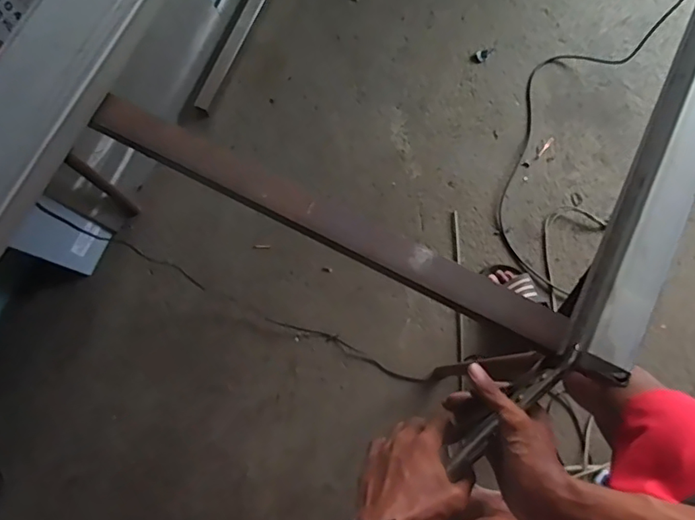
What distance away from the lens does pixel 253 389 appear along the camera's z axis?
1.239 metres

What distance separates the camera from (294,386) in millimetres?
1238

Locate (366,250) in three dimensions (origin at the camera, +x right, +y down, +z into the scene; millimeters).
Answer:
(19, -9, 489)

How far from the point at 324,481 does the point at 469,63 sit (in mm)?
1195

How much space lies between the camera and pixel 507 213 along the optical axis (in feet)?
4.383

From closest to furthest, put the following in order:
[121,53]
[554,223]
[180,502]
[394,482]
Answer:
1. [394,482]
2. [121,53]
3. [180,502]
4. [554,223]

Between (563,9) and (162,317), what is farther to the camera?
(563,9)

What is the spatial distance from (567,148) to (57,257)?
4.410 feet

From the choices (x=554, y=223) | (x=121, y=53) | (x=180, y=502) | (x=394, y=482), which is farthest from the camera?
(x=554, y=223)

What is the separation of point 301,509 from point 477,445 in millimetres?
874

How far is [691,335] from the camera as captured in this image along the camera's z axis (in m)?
1.278

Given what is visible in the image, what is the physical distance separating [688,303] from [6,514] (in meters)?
1.775

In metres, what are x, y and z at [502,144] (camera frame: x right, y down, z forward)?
(0.429, -0.321, 1.372)

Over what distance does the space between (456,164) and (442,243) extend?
22.7 cm

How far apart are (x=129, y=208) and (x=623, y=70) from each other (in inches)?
56.16

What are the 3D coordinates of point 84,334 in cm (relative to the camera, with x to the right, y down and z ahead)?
(-67.4, 19.1, 127.1)

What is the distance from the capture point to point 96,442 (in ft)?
3.960

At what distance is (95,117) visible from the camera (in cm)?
50.3

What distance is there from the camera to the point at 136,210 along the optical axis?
130.2cm

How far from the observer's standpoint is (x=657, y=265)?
0.412m

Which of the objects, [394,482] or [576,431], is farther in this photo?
[576,431]

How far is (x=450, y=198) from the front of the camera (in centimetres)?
134.0

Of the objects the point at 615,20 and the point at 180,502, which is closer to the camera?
the point at 180,502
